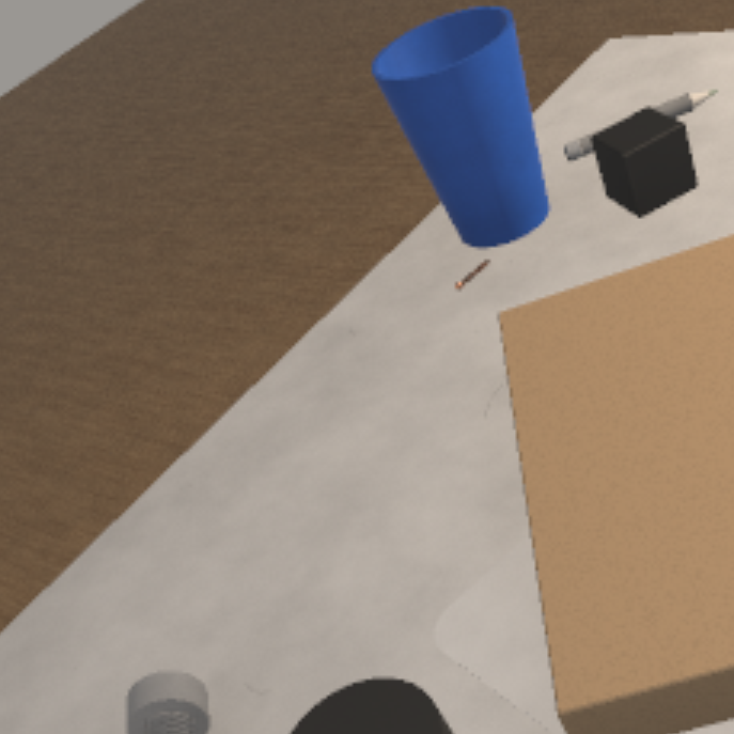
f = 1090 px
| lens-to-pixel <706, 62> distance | 74 centimeters. |
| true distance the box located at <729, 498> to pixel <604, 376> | 10 centimeters. |
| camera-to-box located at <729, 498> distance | 38 centimeters. |
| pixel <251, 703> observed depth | 43 centimeters. |
